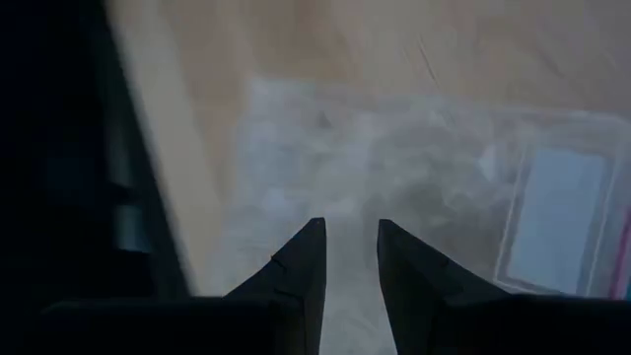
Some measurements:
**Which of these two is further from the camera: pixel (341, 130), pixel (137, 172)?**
pixel (137, 172)

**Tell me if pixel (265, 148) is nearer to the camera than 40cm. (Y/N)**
Y

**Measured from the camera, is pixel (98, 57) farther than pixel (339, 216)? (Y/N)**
Y

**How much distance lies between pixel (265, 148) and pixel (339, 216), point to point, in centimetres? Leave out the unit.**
4.9

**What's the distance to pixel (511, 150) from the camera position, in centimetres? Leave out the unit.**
12.3

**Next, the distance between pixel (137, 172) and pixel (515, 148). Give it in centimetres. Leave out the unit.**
18.9

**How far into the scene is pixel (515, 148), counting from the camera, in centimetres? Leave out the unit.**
12.3

